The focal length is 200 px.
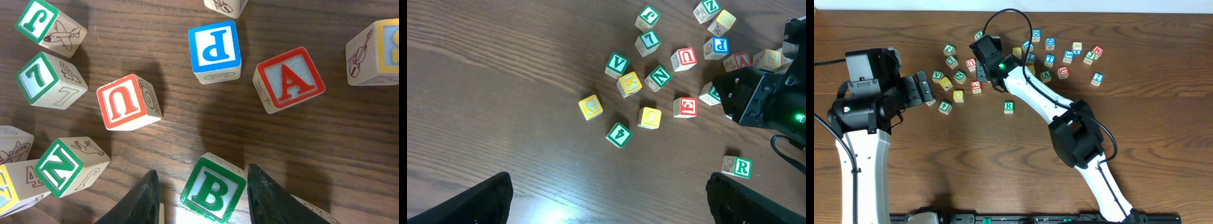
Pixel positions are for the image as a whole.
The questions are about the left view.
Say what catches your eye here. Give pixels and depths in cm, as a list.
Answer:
- cube [289, 79]: 11.4 cm

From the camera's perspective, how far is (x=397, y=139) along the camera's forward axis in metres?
0.127

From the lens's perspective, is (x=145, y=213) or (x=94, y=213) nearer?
(x=145, y=213)

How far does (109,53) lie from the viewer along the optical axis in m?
0.171

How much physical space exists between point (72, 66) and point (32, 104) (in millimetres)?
44

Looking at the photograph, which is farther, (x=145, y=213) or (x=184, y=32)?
(x=184, y=32)

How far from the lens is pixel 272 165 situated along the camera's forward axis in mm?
138

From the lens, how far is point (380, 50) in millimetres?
107

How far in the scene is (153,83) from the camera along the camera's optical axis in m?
0.161

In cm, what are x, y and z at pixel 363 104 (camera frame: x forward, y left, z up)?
(13.2, -10.9, 0.4)

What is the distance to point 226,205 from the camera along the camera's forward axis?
0.368 ft

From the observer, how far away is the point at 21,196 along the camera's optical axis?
0.139 m

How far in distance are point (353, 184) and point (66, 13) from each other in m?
0.265

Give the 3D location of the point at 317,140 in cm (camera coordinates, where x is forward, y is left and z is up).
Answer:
(13.5, -8.0, -2.0)

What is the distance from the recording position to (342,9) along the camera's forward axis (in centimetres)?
14.1

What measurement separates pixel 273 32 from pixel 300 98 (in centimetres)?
6.3

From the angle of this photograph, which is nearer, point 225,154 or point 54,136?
point 225,154

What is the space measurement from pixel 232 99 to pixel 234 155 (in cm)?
4.0
